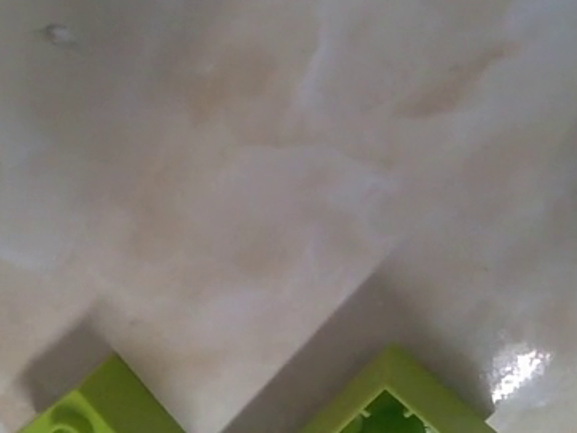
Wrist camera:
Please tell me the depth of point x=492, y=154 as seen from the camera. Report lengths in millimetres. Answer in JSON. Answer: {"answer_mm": 123}
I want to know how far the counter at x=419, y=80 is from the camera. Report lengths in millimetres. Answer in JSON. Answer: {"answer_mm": 123}
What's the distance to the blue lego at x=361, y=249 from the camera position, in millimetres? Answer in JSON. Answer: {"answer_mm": null}
